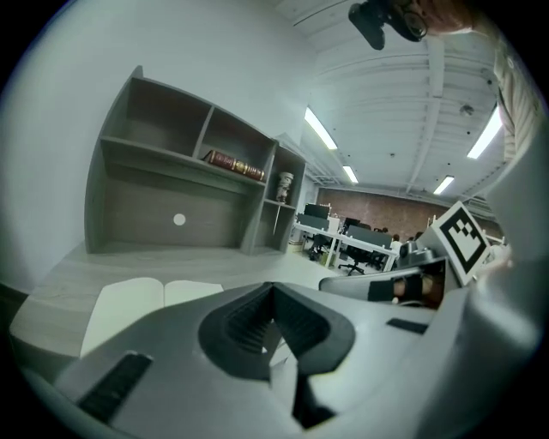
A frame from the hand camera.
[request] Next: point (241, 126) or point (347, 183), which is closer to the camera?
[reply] point (241, 126)
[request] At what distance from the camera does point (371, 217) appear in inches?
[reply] ~178.8 in
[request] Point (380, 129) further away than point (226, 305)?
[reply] yes
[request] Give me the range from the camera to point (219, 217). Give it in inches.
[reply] ~35.4 in
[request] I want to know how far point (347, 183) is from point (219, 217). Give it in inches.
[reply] ~221.3 in
